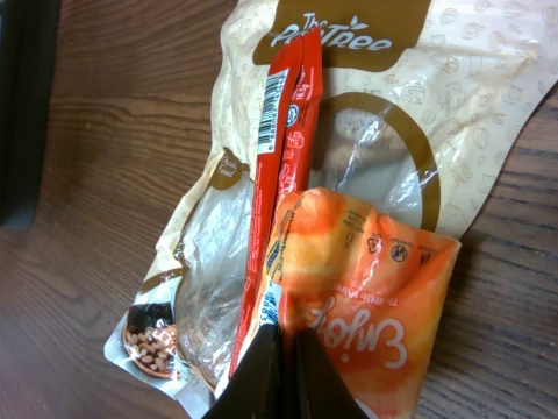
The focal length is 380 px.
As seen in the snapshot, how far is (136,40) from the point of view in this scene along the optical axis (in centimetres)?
27.5

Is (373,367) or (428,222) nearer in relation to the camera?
(373,367)

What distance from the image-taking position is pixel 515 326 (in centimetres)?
11.5

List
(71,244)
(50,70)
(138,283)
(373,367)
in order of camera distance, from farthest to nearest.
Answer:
(50,70) → (71,244) → (138,283) → (373,367)

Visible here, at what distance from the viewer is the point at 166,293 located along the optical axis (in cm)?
20.0

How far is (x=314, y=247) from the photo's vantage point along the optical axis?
0.317 ft

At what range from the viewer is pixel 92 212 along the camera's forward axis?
1.013 feet

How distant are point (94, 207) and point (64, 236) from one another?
6.3cm

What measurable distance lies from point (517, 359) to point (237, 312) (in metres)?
0.101

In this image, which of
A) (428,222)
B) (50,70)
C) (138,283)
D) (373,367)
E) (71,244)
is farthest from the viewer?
(50,70)

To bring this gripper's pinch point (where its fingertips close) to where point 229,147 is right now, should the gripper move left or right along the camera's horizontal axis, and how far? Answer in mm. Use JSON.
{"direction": "left", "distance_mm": 27}

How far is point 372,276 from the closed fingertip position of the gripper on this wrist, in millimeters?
28

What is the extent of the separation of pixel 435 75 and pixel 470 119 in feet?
0.057

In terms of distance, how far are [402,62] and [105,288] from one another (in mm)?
266

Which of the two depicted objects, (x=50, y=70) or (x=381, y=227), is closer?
(x=381, y=227)

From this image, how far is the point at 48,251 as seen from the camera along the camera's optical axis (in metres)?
0.368

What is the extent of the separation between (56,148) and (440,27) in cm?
36.0

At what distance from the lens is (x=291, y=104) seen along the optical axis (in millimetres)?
129

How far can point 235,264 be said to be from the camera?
0.166 metres

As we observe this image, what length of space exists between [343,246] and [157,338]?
0.135m

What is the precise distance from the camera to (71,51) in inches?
13.79

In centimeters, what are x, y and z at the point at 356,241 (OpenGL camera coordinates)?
(2.1, -0.9, -10.0)

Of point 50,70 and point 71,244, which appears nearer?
point 71,244

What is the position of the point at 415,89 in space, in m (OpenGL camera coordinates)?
(0.041, 0.036, -0.112)

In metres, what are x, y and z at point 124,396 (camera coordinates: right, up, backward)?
(-0.107, -0.130, -0.266)

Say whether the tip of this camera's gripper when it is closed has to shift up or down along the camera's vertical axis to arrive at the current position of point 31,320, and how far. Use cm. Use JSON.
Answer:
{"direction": "down", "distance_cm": 7.8}

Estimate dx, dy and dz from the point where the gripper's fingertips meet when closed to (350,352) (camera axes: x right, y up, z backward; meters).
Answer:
(0.015, -0.003, -0.004)
